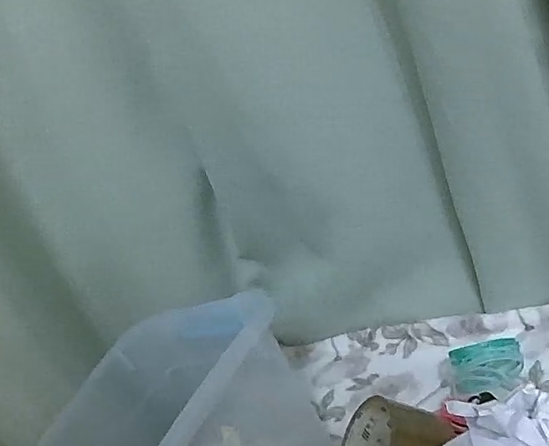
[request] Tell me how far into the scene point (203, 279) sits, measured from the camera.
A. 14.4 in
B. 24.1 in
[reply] B
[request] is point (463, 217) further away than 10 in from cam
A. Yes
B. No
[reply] A
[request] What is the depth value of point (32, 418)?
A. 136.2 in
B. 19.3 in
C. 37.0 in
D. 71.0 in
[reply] B
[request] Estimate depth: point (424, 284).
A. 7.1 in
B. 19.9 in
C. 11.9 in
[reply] B
